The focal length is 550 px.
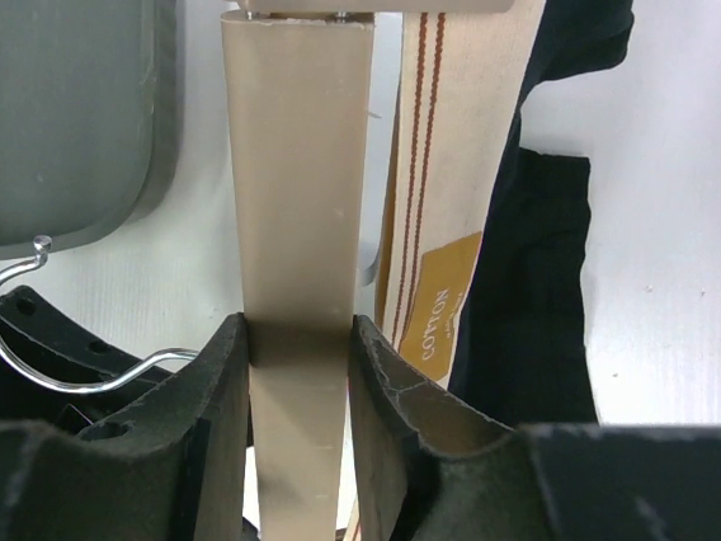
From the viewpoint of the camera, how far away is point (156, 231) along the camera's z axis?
0.359 m

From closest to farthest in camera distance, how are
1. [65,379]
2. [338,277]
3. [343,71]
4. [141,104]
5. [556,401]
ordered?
[343,71] → [338,277] → [65,379] → [141,104] → [556,401]

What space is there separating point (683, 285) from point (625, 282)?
2.8 centimetres

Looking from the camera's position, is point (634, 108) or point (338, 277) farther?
point (634, 108)

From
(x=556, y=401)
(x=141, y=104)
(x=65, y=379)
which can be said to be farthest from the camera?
(x=556, y=401)

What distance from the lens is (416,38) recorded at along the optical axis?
10.7cm

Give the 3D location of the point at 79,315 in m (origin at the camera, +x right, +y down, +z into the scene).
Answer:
(-0.198, 0.032, 0.368)

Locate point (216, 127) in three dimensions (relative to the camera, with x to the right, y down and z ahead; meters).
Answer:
(-0.095, -0.094, 0.352)

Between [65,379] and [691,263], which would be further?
[691,263]

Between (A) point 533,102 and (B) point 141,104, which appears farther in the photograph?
(A) point 533,102

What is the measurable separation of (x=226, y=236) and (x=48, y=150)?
149mm

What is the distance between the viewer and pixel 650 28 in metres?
0.312

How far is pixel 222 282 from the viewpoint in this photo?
352mm

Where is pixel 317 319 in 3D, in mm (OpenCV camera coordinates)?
(-11, 12, 133)

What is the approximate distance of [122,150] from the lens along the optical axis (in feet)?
1.175

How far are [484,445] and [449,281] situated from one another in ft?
0.289

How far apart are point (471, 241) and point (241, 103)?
0.073 meters

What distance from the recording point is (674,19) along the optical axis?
0.310 meters

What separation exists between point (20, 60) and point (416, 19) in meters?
0.385

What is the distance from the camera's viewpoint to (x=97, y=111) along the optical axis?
14.24 inches

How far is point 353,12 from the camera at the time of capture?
3.84 inches

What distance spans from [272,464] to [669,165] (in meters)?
0.269

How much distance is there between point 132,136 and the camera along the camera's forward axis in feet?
1.172
